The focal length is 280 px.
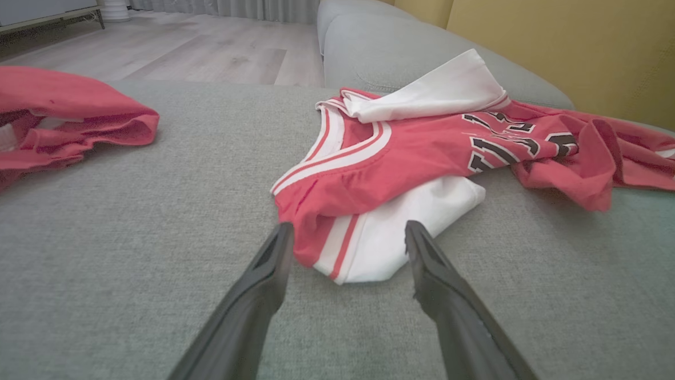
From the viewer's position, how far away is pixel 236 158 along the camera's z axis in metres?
0.220

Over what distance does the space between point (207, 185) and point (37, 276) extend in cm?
9.7

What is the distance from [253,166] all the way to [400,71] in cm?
50.0

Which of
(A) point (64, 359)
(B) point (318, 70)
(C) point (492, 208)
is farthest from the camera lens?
(B) point (318, 70)

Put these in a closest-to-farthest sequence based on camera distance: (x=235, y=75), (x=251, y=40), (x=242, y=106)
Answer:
(x=242, y=106) → (x=235, y=75) → (x=251, y=40)

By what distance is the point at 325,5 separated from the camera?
2.010m

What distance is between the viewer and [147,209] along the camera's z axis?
0.173m

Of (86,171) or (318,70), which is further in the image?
(318,70)

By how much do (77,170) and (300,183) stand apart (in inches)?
6.44

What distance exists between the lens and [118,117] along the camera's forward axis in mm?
228

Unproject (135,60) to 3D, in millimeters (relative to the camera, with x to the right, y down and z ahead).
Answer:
(-1157, -739, 1646)

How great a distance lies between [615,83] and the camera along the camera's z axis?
1.932 ft

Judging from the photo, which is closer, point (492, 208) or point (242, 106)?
point (492, 208)

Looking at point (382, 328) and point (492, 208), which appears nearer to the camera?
point (382, 328)

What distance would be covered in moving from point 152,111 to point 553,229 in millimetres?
326

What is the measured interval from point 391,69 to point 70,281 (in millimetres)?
621

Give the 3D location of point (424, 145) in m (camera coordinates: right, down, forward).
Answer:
(0.062, -0.031, 0.196)

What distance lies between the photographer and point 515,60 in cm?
90.8

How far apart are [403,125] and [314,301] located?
0.517 ft

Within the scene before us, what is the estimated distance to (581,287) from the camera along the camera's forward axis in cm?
15.2

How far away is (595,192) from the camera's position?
0.530ft

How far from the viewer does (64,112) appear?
0.653 ft

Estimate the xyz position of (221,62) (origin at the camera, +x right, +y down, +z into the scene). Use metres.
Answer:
(-0.700, -0.770, 1.752)
